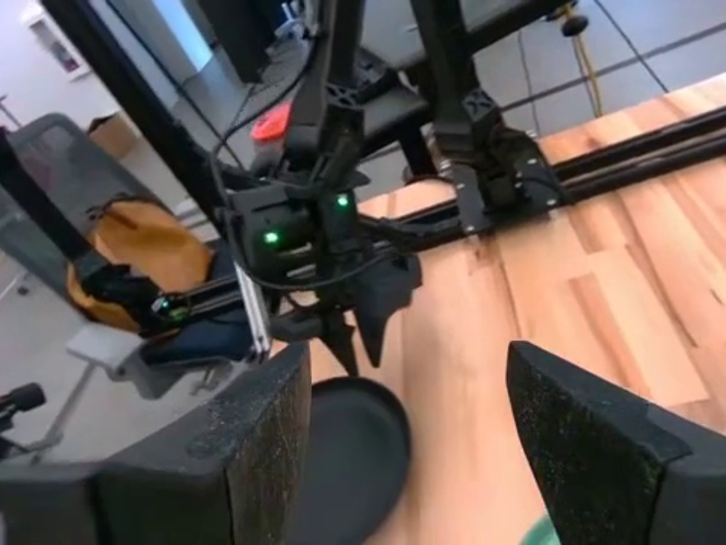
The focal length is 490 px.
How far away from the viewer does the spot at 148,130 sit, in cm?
The camera is 59.6 centimetres from the spot at 148,130.
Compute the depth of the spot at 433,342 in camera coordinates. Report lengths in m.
It's roughly 0.574 metres from the lens.
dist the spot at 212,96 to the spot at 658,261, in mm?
About 4743 millimetres apart.
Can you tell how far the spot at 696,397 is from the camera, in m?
Around 0.409 metres.
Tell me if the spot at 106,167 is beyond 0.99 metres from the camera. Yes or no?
Yes.
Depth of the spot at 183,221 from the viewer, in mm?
1585 millimetres or so.
